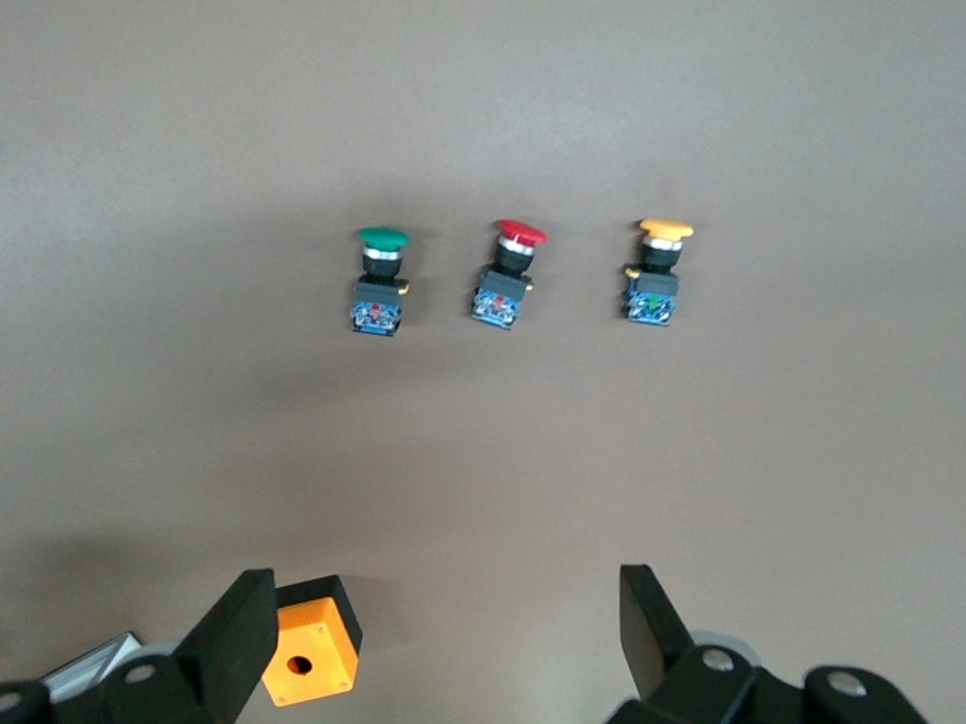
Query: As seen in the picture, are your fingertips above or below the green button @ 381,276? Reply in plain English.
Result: In the picture, the fingertips are below the green button @ 381,276.
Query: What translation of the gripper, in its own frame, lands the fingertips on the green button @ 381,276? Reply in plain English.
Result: 0.065 meters left, 0.093 meters up and 0.287 meters forward in the hand's frame.
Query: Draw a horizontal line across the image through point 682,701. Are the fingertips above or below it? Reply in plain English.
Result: The fingertips appear above point 682,701 in the image.
